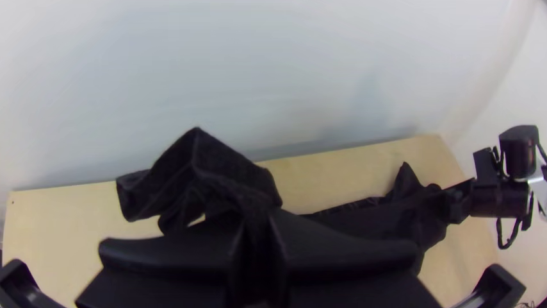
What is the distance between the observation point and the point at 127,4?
5.93 inches

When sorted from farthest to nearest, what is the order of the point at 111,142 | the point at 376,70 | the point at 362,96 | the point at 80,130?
the point at 362,96
the point at 376,70
the point at 111,142
the point at 80,130

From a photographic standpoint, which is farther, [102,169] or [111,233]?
[102,169]

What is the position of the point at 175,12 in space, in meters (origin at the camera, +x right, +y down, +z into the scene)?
(-0.103, -0.153, 0.185)

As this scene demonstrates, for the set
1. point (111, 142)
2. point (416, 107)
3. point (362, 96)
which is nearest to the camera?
point (111, 142)

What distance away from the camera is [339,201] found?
37.2 cm

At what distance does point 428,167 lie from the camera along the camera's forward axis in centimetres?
48.7

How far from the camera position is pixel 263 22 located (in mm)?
240

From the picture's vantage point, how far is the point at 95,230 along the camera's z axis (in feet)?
0.794

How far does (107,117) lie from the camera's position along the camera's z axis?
24.5cm

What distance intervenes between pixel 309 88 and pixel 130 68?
0.279m

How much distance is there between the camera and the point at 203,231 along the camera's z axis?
6.4 centimetres

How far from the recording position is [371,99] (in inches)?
17.94

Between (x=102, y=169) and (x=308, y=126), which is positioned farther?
(x=308, y=126)

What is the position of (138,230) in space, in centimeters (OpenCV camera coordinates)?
(-19.6, 11.3, 26.6)

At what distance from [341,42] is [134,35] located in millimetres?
291

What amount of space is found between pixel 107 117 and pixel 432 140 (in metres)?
0.801

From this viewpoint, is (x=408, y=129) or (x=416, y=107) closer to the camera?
(x=416, y=107)

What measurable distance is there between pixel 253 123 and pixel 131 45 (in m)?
0.238

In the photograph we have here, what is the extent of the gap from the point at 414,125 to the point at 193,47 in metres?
0.763

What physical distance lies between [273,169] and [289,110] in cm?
10.7

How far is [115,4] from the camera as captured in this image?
143 mm

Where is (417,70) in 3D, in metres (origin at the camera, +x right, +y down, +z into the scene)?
(0.360, -0.201, 0.434)
